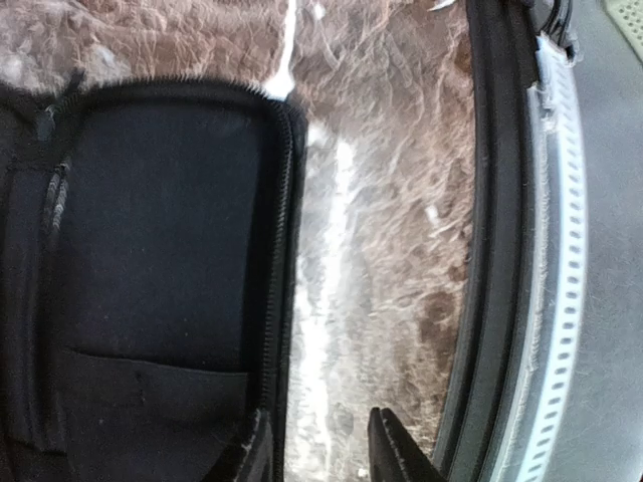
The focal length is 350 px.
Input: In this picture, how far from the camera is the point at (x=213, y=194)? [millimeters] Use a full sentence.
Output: Measured from the camera, the point at (x=213, y=194) is 114 millimeters away.
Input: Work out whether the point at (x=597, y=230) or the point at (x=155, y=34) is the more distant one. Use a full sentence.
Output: Seen from the camera, of the point at (x=597, y=230) and the point at (x=155, y=34) the further one is the point at (x=597, y=230).
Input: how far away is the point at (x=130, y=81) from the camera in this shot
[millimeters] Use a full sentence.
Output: Measured from the camera, the point at (x=130, y=81) is 109 millimeters away.
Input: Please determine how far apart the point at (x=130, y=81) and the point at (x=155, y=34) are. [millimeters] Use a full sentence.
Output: The point at (x=155, y=34) lies at a distance from the point at (x=130, y=81) of about 40 millimeters.
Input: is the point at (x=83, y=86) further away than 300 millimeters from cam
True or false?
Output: False.
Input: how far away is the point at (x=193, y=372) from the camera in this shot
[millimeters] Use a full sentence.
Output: The z-distance from the camera to the point at (x=193, y=372) is 103 millimeters.
